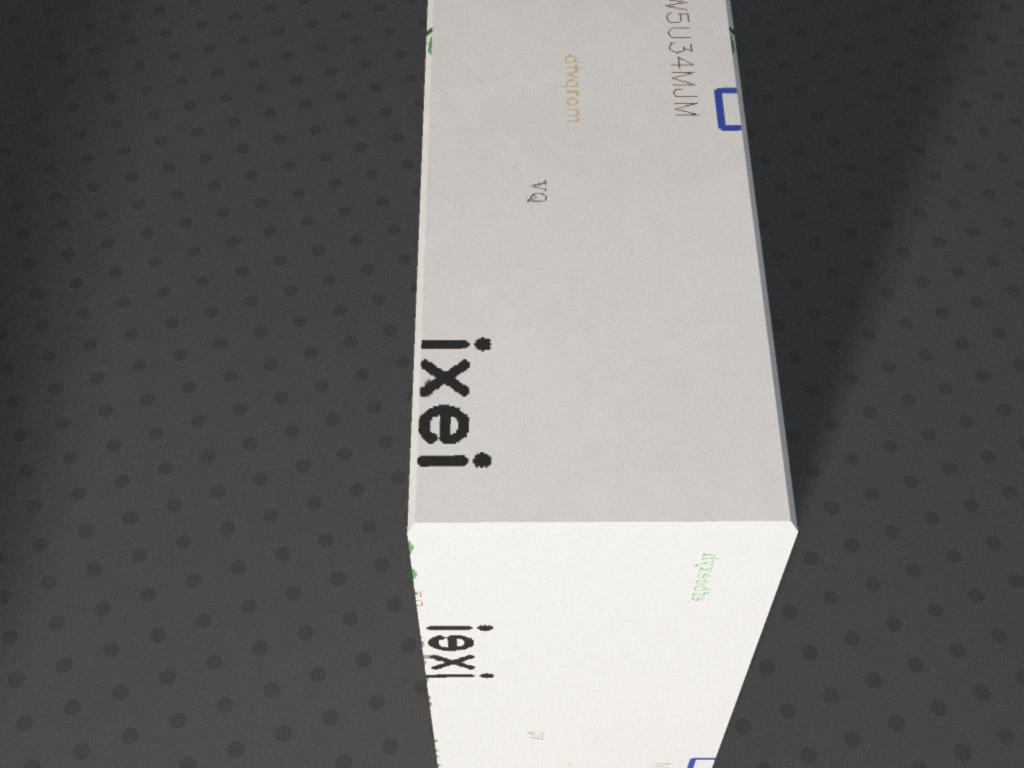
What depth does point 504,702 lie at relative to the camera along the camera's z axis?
0.629 feet

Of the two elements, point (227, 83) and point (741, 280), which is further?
point (227, 83)

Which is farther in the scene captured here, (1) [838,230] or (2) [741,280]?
(1) [838,230]

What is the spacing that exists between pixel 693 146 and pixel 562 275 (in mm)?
26

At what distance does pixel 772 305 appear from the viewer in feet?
1.226

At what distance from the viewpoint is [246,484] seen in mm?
345

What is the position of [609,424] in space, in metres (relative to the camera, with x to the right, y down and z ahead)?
(0.011, 0.004, 0.157)

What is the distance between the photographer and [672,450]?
15.5 cm

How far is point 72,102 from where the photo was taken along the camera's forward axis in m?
0.413

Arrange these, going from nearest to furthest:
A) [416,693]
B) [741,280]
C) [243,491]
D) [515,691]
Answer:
[741,280], [515,691], [416,693], [243,491]

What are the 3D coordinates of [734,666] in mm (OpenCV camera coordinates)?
(28, 36, 182)

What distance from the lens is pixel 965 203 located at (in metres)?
0.393

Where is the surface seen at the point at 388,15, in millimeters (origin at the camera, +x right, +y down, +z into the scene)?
(-37, -111, 433)

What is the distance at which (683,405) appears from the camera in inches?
6.22

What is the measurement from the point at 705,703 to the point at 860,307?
0.202 metres

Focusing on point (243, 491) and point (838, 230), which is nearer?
point (243, 491)

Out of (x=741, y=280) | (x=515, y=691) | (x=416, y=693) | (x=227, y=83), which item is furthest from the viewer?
(x=227, y=83)

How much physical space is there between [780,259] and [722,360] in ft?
0.747

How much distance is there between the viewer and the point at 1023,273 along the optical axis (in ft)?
1.245

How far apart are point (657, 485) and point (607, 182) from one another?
0.043 meters

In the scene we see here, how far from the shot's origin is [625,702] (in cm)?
19.2

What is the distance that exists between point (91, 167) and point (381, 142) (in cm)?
8.1

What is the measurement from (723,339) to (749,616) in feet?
0.109
